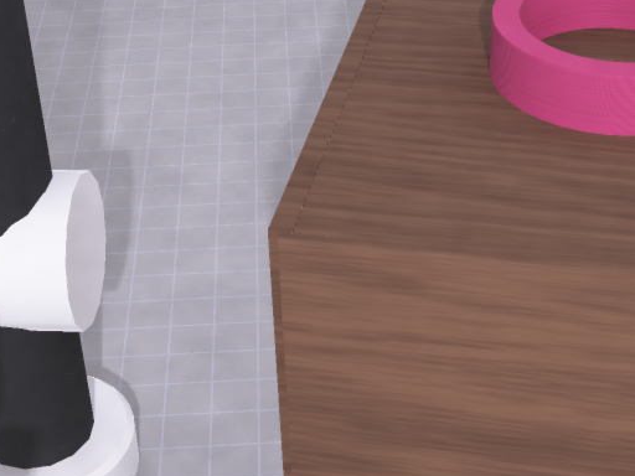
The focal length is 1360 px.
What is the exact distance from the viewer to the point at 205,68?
1.258 metres

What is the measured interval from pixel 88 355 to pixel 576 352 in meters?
0.543

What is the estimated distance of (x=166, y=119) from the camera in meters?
1.183

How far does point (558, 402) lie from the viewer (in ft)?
1.483

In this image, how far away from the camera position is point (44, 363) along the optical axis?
2.460ft

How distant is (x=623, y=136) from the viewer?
0.483 meters

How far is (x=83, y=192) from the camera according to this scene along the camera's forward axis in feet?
2.380

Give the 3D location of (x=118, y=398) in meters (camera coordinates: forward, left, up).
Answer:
(0.834, 0.122, -0.099)

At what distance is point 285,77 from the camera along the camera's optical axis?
1.240 meters

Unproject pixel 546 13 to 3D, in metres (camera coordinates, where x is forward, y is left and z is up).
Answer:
(0.541, -0.091, 0.090)

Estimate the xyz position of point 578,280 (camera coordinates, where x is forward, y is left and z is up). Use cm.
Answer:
(42.2, -8.1, -1.3)

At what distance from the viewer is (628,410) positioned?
1.470 ft

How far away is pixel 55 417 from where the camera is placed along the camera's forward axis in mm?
773

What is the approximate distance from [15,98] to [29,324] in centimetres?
12.6
